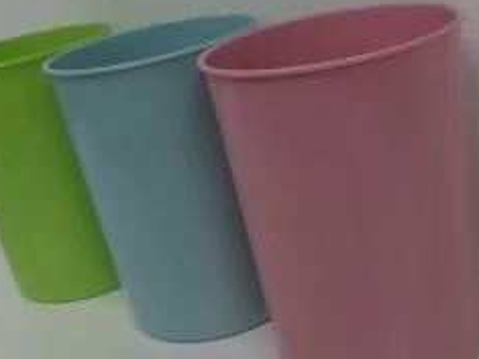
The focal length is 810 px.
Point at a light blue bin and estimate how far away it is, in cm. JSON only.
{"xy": [149, 143], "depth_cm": 55.2}
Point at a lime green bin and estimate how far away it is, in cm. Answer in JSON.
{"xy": [3, 113], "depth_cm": 65.3}
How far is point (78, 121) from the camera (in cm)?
56.6
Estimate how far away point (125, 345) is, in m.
0.642
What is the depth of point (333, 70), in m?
0.422
